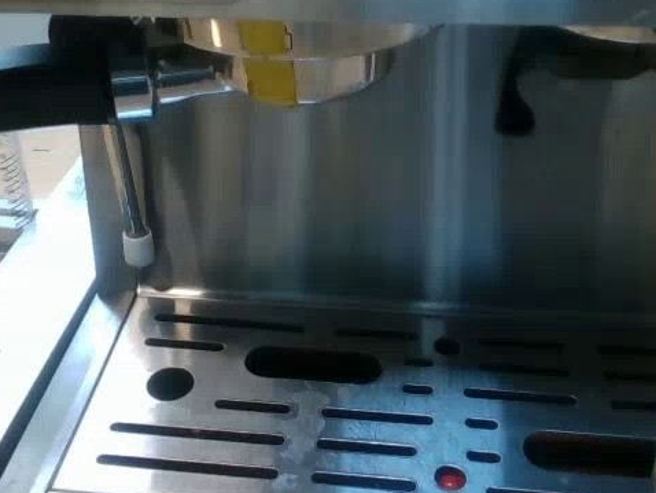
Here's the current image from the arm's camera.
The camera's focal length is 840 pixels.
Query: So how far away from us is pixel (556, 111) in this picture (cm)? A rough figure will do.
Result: About 32 cm.
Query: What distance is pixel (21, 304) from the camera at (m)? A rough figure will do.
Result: About 0.38 m.
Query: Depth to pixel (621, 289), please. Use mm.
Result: About 359 mm.
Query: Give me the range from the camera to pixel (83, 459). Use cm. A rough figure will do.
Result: About 30 cm.
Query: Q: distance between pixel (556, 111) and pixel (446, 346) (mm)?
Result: About 105 mm.
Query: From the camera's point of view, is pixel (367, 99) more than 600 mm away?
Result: No.
